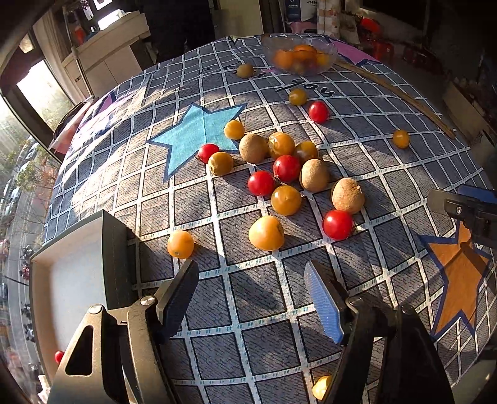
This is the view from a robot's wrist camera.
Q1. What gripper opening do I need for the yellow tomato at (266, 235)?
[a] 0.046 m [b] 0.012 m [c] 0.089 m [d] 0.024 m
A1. d

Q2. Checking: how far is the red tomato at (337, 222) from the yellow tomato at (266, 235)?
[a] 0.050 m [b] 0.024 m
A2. a

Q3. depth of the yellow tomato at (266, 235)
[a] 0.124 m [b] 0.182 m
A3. a

